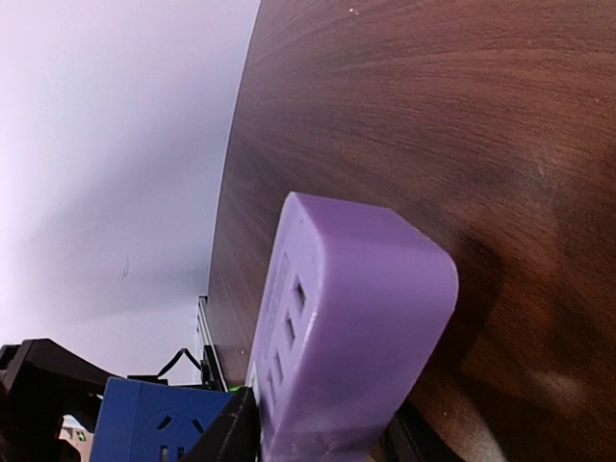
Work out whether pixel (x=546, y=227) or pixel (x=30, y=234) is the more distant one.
Pixel (x=30, y=234)

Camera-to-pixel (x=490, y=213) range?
9.2 cm

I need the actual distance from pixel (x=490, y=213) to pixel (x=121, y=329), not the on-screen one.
63.6 cm

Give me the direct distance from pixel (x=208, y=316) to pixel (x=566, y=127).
52.9 cm

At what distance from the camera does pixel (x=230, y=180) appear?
40.3 cm

